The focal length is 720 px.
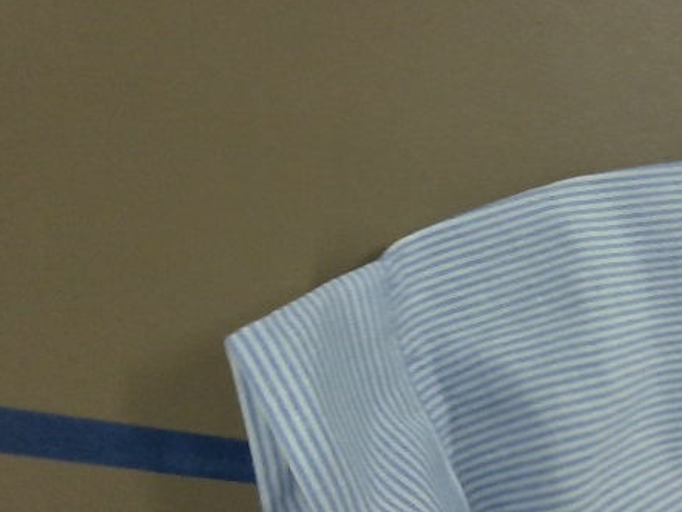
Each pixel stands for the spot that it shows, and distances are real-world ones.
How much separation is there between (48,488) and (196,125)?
0.287ft

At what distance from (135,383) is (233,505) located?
0.122ft

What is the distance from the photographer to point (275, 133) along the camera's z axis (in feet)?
0.565

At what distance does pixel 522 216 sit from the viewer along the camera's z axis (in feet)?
0.598

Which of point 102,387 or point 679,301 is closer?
point 102,387

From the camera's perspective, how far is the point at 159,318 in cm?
16.8

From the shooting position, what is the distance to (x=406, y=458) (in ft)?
0.543

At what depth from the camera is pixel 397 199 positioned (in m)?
0.178

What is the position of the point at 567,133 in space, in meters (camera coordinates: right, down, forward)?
(0.060, -0.033, 0.186)

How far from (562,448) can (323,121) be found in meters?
0.101

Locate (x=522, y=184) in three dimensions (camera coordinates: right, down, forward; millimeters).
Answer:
(47, -19, 184)

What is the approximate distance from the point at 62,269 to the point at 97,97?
0.039 meters

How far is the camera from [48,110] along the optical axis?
0.163 metres

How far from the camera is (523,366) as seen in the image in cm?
17.7

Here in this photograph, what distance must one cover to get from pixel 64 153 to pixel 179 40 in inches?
1.43

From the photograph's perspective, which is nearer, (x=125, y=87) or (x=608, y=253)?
(x=125, y=87)

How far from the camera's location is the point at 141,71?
0.166 metres

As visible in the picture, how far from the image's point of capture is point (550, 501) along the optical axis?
177mm

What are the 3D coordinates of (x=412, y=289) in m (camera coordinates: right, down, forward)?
(0.018, 0.008, 0.176)

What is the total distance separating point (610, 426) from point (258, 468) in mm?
92
